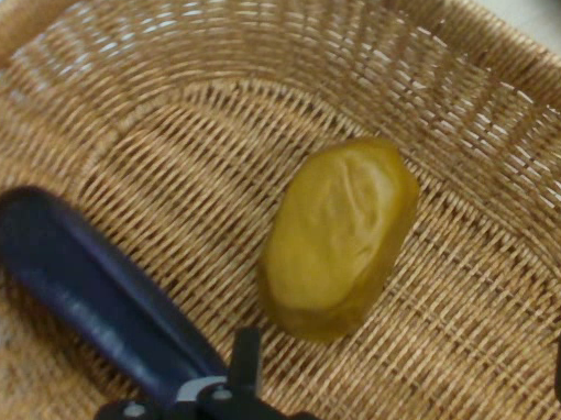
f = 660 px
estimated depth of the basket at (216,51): 34.6 cm
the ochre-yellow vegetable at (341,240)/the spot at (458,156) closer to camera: The ochre-yellow vegetable at (341,240)
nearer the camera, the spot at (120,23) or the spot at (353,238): The spot at (353,238)
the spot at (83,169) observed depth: 34.5 cm
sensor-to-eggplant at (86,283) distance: 28.9 cm
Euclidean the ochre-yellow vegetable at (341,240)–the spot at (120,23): 15.9 cm
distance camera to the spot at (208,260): 32.6 cm
